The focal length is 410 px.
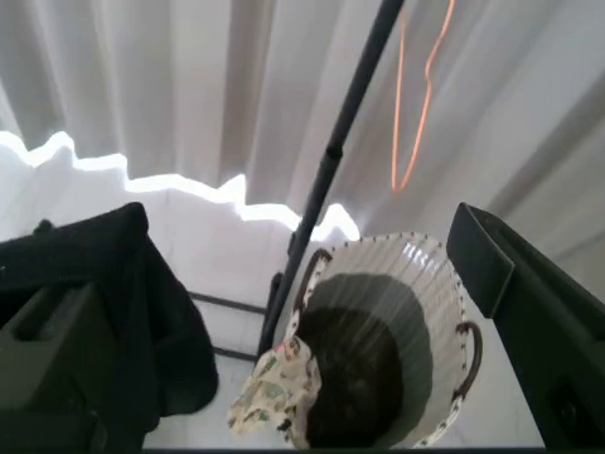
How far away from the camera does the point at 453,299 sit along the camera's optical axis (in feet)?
2.683

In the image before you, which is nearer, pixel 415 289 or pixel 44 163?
pixel 415 289

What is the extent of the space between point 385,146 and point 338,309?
42.7cm

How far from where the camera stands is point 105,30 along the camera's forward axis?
88.3cm

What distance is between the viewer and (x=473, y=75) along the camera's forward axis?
0.828 meters

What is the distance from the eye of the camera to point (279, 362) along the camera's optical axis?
2.098 ft

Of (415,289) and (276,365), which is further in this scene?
(415,289)

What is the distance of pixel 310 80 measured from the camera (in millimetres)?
904

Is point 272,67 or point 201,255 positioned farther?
point 201,255

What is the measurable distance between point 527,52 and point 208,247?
0.904 m

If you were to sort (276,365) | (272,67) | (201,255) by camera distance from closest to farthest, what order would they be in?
(276,365)
(272,67)
(201,255)

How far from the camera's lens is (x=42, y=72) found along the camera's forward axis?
1.029 meters

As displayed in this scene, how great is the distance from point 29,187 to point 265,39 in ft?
2.808

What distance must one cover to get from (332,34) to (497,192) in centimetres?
57.6

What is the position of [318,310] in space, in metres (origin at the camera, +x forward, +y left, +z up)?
(1.034, -0.037, -0.212)

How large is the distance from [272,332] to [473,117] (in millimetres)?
696

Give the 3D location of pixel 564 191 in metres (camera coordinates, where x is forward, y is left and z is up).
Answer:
(1.042, -0.638, 0.088)

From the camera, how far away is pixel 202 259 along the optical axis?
3.884 ft

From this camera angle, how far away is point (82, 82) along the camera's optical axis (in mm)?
1020

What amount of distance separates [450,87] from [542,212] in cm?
48.4

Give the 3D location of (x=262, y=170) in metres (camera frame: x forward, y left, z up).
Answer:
(1.144, 0.114, 0.158)

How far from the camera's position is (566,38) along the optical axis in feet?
2.416

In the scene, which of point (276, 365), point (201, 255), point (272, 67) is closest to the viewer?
point (276, 365)
